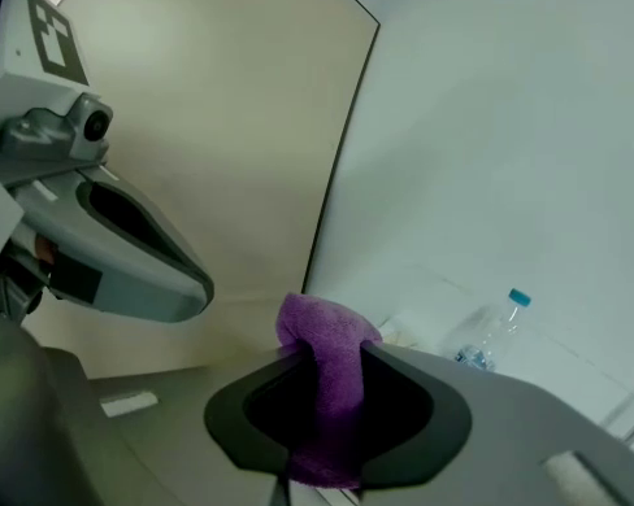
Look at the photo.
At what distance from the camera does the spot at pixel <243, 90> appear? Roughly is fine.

I'd estimate 39 centimeters.

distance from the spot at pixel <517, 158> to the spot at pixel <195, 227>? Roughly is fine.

I get 67 centimeters.

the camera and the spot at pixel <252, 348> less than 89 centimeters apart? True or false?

True

